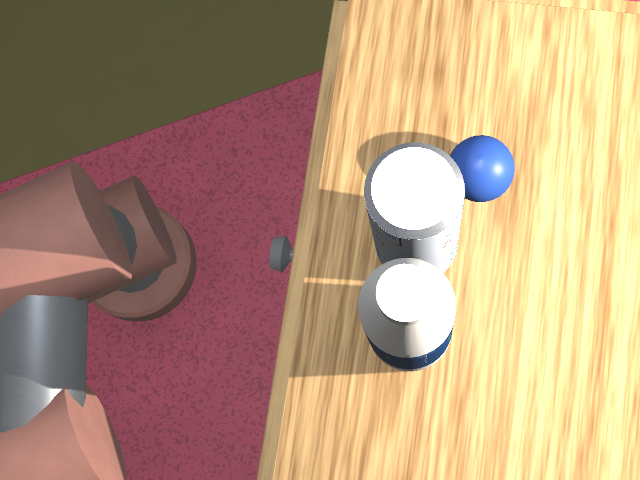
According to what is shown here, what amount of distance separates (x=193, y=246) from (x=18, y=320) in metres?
0.374

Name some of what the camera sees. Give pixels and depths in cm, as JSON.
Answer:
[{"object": "can", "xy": [415, 204], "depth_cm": 51.4}]

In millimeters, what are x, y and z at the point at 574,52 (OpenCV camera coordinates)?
(171, -126, 664)

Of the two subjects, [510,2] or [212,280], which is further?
[212,280]

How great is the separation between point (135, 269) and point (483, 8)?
39.4cm

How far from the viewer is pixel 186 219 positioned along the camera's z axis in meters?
1.028

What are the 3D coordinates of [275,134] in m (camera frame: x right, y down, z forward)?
(-0.047, -0.111, 1.039)

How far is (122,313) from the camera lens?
0.977 m

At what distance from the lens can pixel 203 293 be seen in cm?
100.8

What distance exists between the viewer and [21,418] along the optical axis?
2.116 feet

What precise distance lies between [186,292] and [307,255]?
1.195 ft

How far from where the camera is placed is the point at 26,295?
64.5 cm

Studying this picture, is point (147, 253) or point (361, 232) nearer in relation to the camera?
point (361, 232)

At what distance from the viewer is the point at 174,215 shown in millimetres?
1030

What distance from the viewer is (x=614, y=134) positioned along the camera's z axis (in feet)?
2.127

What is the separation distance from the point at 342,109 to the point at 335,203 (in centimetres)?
6.6

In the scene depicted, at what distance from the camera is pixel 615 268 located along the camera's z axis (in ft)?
2.063

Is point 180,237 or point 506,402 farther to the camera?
point 180,237
